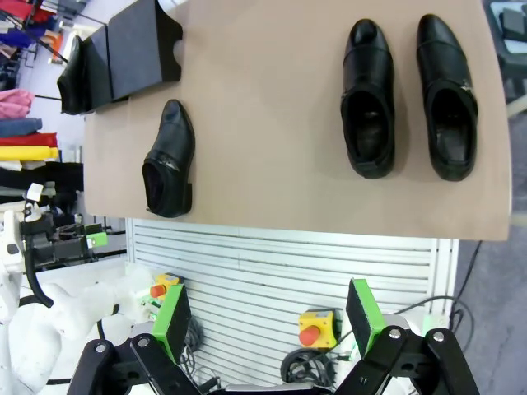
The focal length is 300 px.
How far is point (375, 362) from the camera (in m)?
0.082
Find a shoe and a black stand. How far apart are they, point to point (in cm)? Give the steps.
Shoe: pixel (169, 157), depth ≈ 61.0 cm
Black stand: pixel (136, 49), depth ≈ 63.6 cm
Offset in the image plane ≈ 31.2 cm
Depth offset = 63.6 − 61.0 = 2.6 cm
Straight-line distance = √(offset in the image plane² + depth offset²) = √(31.2² + 2.6²) = 31.3 cm
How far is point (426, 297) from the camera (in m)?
0.541
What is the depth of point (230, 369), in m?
0.832
